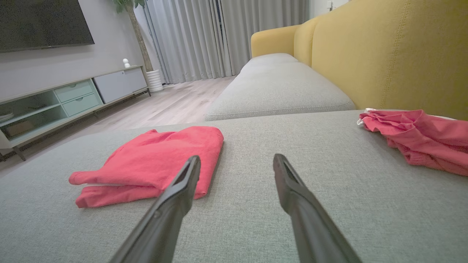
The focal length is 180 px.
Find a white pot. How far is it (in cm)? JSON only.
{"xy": [154, 80], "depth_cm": 317.8}
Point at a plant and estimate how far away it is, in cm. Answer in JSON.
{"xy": [137, 33], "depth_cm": 293.7}
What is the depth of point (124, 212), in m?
0.23
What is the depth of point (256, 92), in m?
0.72
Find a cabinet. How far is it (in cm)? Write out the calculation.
Pixel: (117, 82)
Edge pixels: (116, 72), (125, 95)
Size in the image = √((125 − 116)² + (95 − 72)²) = 25 px
Real size ≈ 31.5 cm
Distance = focal length × real size ÷ size in the image = 180 × 31.5 ÷ 25 = 226.8 cm
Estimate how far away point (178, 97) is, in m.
2.62
